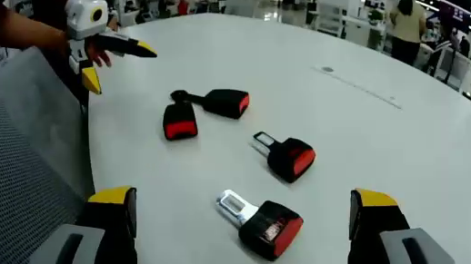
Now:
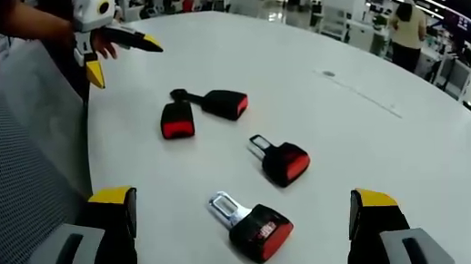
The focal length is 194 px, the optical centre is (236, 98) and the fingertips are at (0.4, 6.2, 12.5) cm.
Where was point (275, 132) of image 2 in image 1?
[277, 129]
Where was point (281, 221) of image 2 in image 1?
[291, 217]
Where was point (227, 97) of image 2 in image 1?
[228, 96]
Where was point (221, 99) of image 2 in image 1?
[222, 98]
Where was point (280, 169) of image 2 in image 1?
[286, 164]
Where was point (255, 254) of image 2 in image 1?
[267, 251]
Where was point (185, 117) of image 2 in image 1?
[188, 117]
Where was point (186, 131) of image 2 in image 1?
[189, 131]
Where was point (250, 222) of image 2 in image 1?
[259, 220]
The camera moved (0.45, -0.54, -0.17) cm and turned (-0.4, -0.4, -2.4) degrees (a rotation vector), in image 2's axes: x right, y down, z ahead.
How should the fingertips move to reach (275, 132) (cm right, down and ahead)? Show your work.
Match in image 1: (277, 129)
Lens distortion: small
With the camera's turn undone = (277, 129) rotated by (0.4, 0.4, 2.4) degrees = (277, 129)
Disparity in y = 129 − 132 = -3 px, too small to triangulate
Estimated depth ≈ 30.9 cm
Right of the camera ≈ 6.3 cm
Down from the camera ≈ 5.6 cm
From the fingertips = (right, down, depth) − fingertips = (6.3, 5.6, 30.9) − (0.4, 6.2, 12.5) = (5.9, -0.6, 18.4) cm
If I closed now, would that point be between the fingertips? no
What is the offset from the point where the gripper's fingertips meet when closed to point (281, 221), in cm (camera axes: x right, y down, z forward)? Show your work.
Match in image 1: (291, 217)
Lens distortion: too large to triangulate
Estimated depth ≈ 15.3 cm
Right of the camera ≈ 4.3 cm
Down from the camera ≈ 11.7 cm
From the fingertips = (right, down, depth) − fingertips = (4.3, 11.7, 15.3) − (0.4, 6.2, 12.5) = (3.9, 5.5, 2.8) cm
If I closed now, would that point be between the fingertips? no
